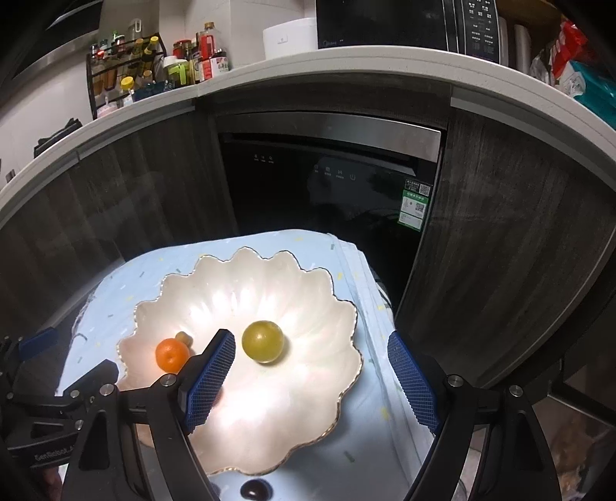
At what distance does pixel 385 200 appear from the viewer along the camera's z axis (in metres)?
0.376

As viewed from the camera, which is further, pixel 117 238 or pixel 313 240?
pixel 117 238

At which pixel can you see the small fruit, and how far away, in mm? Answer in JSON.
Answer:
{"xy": [184, 338], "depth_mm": 267}

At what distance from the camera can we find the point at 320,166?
16.67 inches

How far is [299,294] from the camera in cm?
29.0

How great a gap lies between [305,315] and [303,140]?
0.332 m

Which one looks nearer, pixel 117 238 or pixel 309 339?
pixel 309 339

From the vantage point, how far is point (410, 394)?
0.081 metres

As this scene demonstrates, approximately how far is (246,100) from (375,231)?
416mm

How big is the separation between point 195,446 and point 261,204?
0.587m

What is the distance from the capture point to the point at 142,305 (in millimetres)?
253

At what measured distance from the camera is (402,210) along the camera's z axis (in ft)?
1.193

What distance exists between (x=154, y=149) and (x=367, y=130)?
548 millimetres

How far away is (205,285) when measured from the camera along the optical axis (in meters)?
0.314

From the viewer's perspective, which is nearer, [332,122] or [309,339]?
[309,339]

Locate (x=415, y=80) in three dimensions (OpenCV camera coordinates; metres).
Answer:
(0.140, -0.248, 0.218)

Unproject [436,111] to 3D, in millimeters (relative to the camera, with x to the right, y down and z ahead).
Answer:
(166, -206, 230)

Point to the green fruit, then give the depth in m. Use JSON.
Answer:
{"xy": [263, 341], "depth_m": 0.235}

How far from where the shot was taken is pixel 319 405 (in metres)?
0.198
